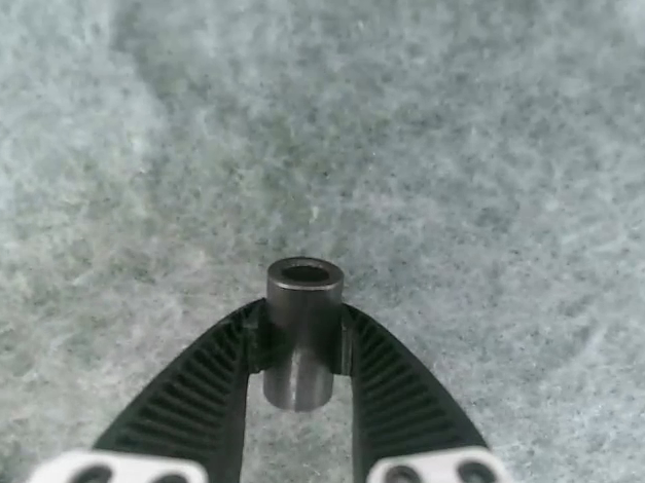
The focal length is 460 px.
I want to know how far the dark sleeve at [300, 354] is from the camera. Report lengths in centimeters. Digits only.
11.3
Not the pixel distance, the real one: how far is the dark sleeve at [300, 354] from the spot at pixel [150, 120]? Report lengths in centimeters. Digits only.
7.0
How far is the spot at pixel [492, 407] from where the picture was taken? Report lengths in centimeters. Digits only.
14.6
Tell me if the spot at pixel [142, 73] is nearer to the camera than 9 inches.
yep
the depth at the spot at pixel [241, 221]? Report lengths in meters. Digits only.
0.127
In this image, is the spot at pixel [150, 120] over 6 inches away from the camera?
nope
